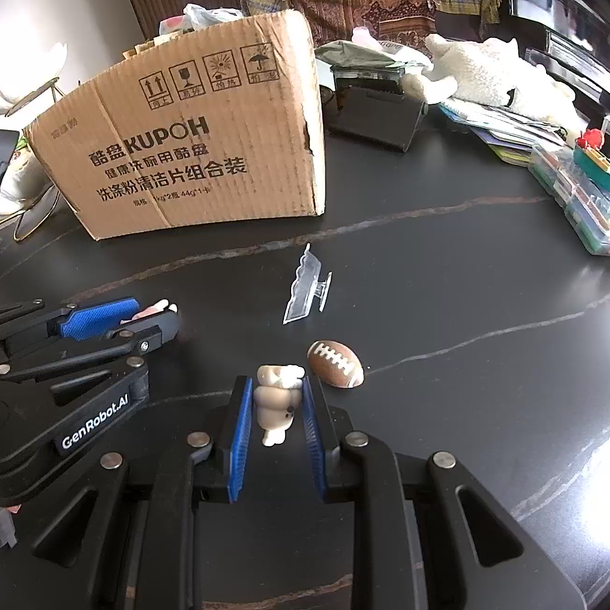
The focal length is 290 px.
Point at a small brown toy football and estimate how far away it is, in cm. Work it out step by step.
Pixel: (335, 363)
Endpoints: (313, 343), (358, 385)
Size in pixels = √((358 - 313)² + (385 - 343)²) = 62 px
Physical size ≈ 3.1 cm
Distance from the camera = focal length × physical size / size in pixels = 290 × 3.1 / 62 = 14.5 cm
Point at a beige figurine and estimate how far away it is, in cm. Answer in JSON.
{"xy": [275, 400], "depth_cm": 11.1}
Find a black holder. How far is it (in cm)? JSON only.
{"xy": [374, 118], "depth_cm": 26.2}
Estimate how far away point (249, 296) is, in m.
0.19
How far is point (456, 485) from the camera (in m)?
0.05
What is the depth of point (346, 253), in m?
0.19
